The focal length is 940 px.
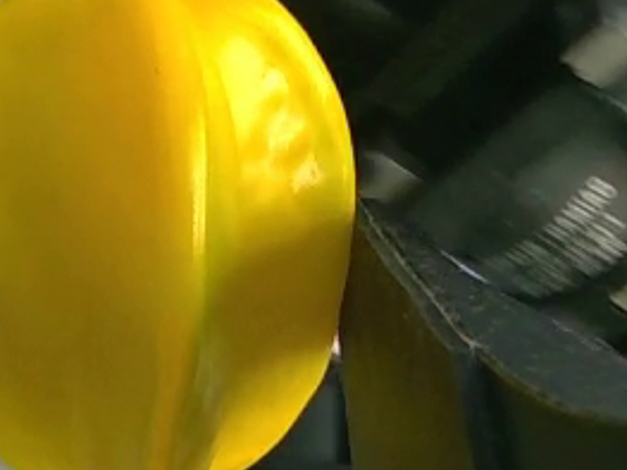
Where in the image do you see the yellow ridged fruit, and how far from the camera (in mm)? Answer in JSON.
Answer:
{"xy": [137, 151], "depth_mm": 108}

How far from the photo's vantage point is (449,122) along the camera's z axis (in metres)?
0.174

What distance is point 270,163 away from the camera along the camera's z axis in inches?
4.57

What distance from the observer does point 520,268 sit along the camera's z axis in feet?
0.613

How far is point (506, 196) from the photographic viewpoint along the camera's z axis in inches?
6.98

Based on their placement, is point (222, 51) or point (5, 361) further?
point (222, 51)

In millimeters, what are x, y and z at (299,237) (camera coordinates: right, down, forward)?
(-2, 0, 121)

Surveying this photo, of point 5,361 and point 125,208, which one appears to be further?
point 125,208

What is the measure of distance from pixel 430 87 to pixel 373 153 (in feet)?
0.052

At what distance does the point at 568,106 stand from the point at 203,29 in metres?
0.082

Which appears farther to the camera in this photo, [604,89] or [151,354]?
[604,89]

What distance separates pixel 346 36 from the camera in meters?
0.164

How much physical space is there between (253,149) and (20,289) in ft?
0.109

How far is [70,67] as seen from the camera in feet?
0.361

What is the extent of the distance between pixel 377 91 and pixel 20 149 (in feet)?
0.246

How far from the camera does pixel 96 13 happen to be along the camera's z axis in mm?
109

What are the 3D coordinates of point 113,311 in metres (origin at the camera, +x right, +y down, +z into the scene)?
(-0.024, 0.009, 0.111)

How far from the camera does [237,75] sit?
112mm
